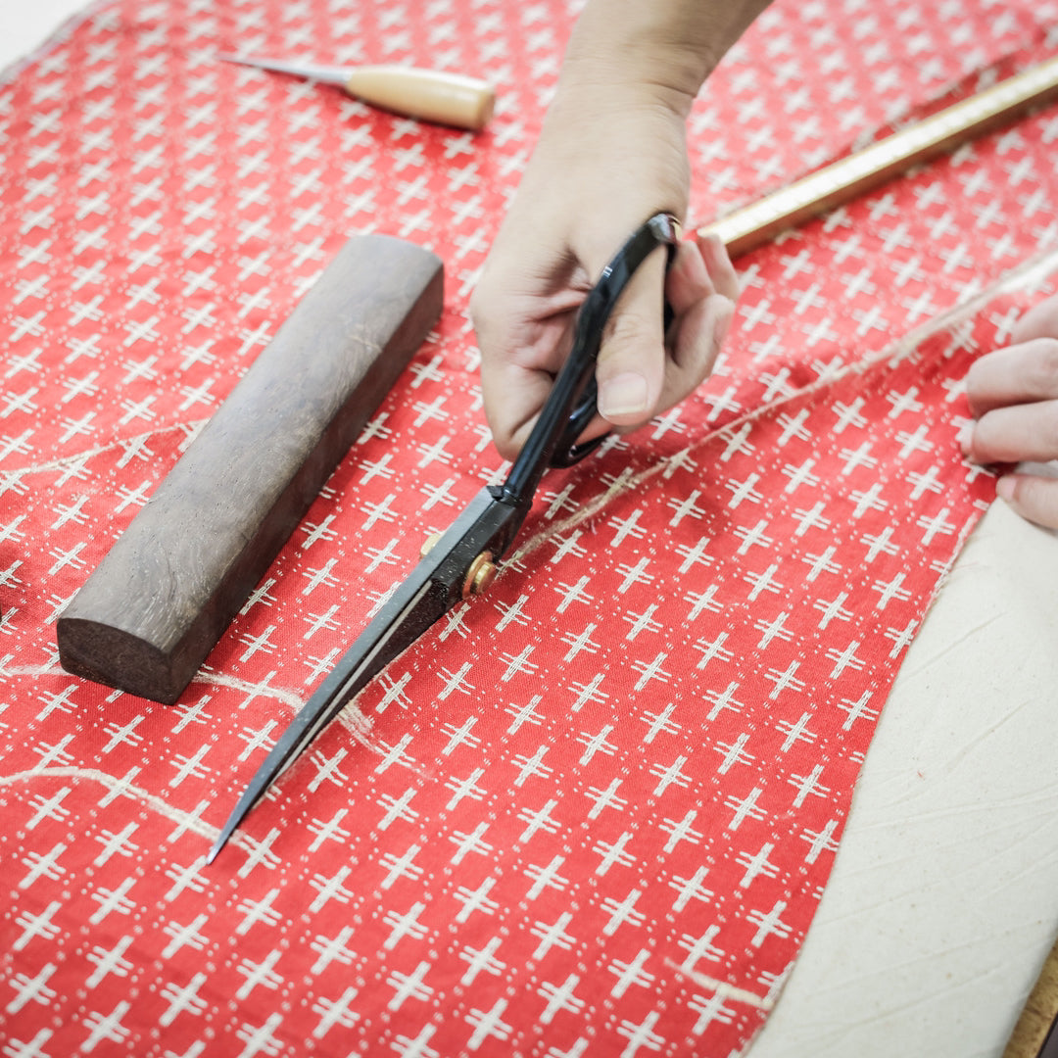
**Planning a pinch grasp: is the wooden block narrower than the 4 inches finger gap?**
yes

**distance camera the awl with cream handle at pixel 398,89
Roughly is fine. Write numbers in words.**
twenty-seven inches

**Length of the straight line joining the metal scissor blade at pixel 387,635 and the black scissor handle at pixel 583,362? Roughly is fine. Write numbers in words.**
four inches

